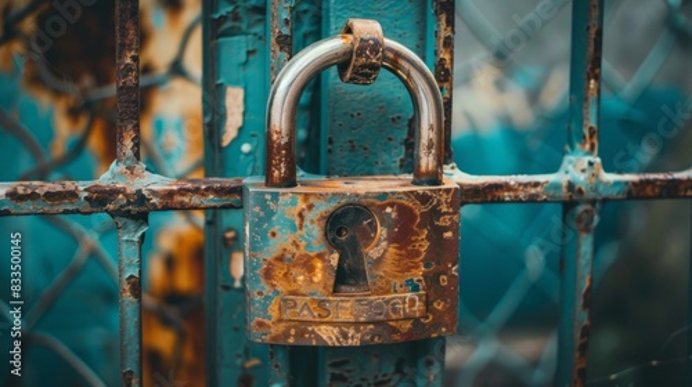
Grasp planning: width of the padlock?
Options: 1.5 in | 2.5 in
2.5 in
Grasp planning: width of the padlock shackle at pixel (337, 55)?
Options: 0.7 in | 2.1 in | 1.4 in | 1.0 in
2.1 in
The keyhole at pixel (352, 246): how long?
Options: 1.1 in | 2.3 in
1.1 in
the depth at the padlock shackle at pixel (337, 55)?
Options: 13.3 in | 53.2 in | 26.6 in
13.3 in
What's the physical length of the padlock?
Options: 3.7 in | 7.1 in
3.7 in
